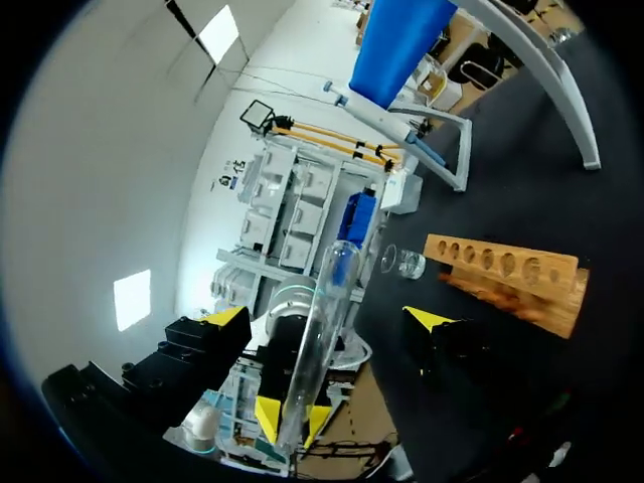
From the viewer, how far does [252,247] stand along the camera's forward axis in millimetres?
2229

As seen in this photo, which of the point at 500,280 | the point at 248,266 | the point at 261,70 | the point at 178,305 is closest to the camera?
the point at 500,280

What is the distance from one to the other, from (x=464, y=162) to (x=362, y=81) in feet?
0.840

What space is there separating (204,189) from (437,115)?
8.678 ft

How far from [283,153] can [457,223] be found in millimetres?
1726

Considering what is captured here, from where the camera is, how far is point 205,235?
234.1cm

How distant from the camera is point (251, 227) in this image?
5.960 feet

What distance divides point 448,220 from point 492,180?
137 mm

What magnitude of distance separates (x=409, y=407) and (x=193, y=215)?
2803 mm

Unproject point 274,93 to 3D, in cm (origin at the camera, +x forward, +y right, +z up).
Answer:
(224.2, -67.4, 183.5)

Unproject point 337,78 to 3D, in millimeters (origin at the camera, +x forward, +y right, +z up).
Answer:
(2268, 150, 2075)

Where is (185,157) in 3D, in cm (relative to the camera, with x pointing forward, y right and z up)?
(193.0, -161.6, 89.1)

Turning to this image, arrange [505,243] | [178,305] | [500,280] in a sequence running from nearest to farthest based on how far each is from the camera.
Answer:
1. [500,280]
2. [505,243]
3. [178,305]

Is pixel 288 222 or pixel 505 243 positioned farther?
pixel 288 222

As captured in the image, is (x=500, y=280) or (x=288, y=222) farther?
(x=288, y=222)

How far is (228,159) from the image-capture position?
89.96 inches

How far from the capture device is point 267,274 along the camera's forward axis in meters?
1.868

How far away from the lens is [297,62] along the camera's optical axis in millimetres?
2223

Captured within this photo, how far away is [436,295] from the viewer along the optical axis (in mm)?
356

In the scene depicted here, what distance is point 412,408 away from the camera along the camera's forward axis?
0.267 m

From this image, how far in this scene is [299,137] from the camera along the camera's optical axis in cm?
165.5

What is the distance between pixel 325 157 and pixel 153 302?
2.734 metres
